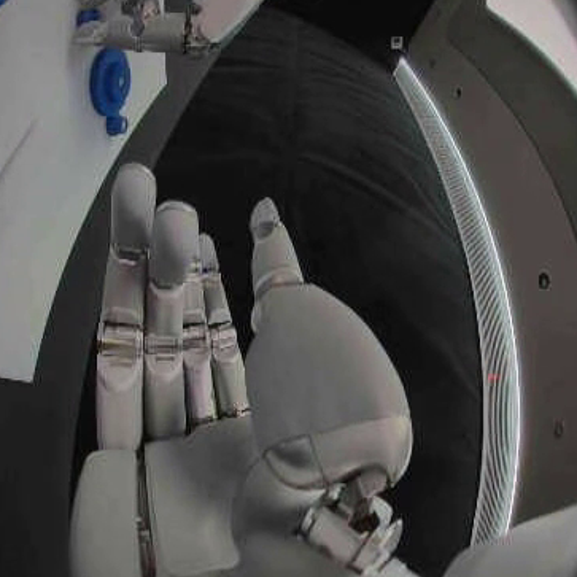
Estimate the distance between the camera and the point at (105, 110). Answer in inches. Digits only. 5.0
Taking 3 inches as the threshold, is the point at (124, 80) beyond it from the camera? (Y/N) Y
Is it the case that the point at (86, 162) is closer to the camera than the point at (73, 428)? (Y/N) Y
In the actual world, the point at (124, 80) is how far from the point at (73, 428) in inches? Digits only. 13.9
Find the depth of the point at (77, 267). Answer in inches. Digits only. 6.2
